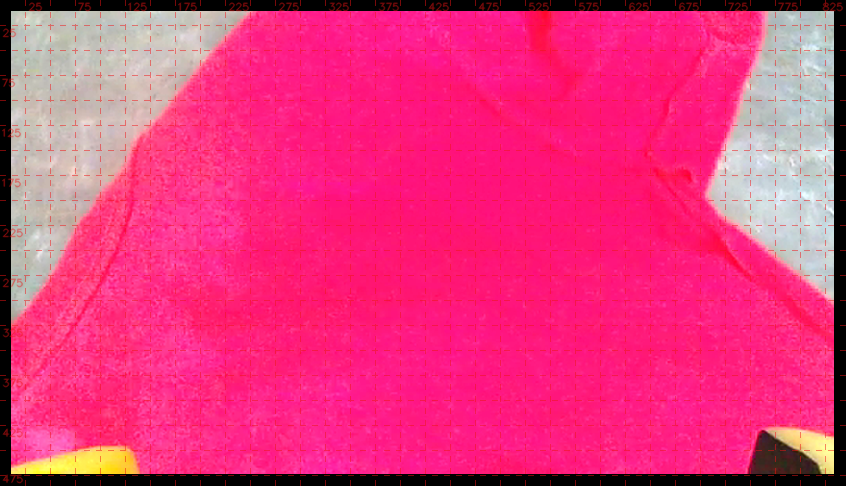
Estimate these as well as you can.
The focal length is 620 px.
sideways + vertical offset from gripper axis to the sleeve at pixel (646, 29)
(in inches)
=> 3.8 inches to the right and 1.3 inches up in the gripper's own frame.
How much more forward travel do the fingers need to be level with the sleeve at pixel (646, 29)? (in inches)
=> 9.3 inches more.
